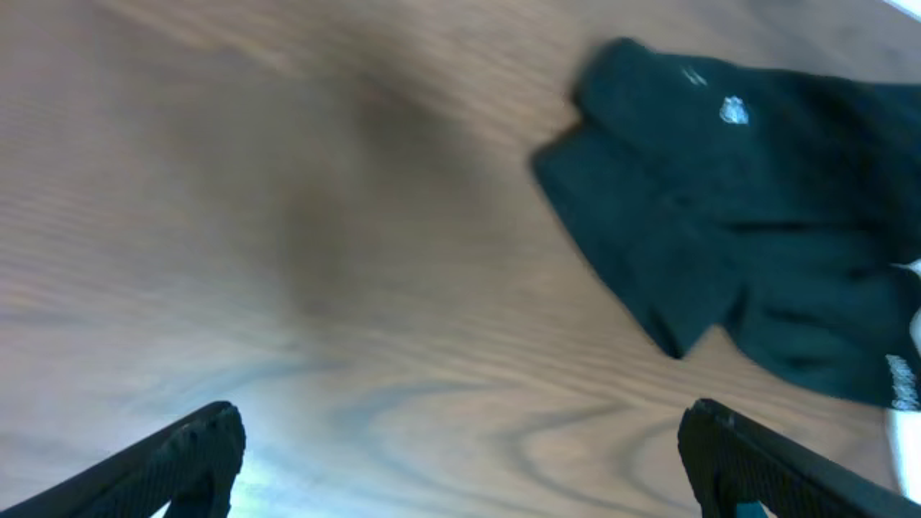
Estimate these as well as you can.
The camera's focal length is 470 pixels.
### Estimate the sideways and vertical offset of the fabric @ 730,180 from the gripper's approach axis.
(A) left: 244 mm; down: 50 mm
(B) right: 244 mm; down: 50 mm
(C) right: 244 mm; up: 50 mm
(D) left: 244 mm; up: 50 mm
B

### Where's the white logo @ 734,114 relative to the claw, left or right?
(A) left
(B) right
B

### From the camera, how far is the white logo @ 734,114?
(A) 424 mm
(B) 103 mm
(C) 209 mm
A

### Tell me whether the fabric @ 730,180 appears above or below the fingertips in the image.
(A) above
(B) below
A

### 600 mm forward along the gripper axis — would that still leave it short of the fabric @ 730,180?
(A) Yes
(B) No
B

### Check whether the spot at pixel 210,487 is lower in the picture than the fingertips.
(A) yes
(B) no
A

